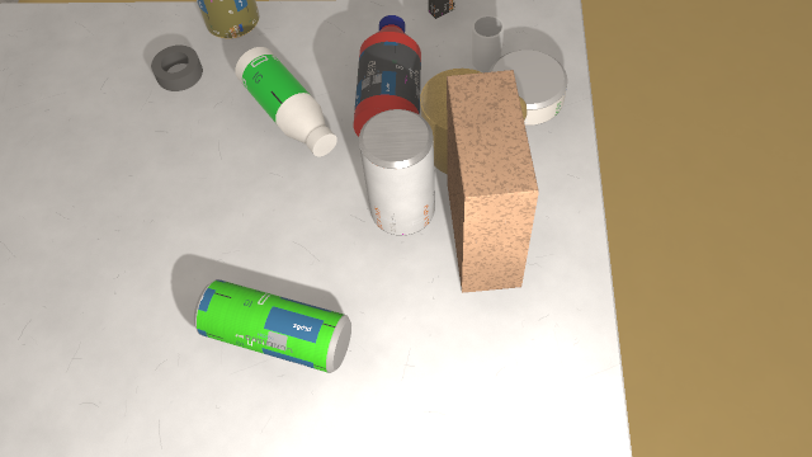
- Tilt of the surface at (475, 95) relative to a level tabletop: 0 degrees
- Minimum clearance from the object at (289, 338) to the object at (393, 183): 10.6 centimetres
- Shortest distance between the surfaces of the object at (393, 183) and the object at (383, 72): 4.6 centimetres
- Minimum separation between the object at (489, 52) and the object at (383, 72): 5.9 centimetres
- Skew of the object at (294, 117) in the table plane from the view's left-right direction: 53 degrees
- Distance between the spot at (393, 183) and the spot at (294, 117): 17.1 centimetres
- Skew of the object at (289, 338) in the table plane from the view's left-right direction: 18 degrees
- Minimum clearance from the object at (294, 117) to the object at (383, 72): 2.0 centimetres
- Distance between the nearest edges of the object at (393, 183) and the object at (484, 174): 1.5 centimetres
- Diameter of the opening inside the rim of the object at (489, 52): 3.0 centimetres
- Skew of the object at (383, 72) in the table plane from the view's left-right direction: 88 degrees
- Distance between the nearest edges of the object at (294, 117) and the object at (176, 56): 5.4 centimetres
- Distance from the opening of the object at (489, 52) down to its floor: 4.7 centimetres
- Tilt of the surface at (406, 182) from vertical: 0 degrees
